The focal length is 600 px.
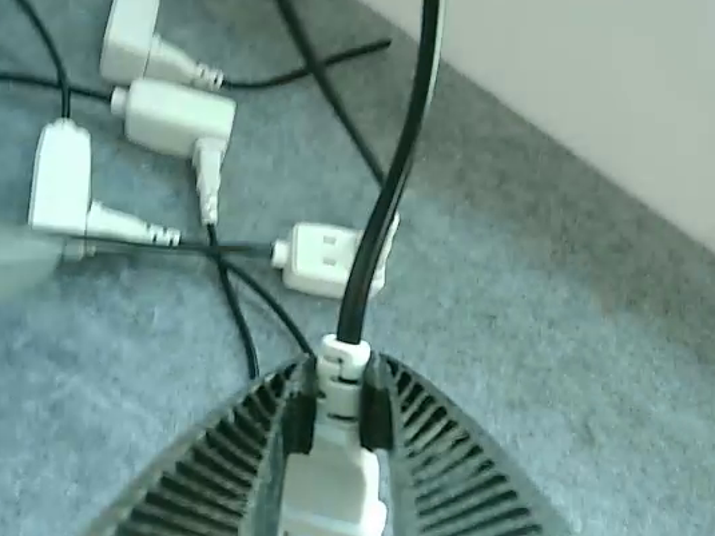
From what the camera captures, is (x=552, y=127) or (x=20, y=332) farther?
(x=552, y=127)

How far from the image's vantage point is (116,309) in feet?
0.870

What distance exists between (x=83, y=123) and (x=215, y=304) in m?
0.109

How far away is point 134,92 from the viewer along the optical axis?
0.920ft

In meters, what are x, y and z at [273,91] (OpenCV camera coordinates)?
(-0.049, -0.102, 0.349)

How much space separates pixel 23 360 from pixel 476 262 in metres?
0.237

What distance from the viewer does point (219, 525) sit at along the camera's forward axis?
84 mm

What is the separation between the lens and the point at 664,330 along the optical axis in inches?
15.65

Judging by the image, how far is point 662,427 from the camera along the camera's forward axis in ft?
1.184

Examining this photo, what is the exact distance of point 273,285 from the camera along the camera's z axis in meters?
0.299

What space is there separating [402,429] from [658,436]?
0.313 metres

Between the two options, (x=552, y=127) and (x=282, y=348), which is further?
(x=552, y=127)

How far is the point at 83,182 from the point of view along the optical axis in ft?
0.831

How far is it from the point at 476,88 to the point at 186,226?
23.5cm

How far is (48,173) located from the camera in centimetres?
24.8

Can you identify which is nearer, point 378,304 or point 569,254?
point 378,304

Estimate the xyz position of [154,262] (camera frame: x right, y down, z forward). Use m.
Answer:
(-0.093, -0.002, 0.280)

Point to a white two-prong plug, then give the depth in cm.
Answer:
(330, 489), 13.3 cm
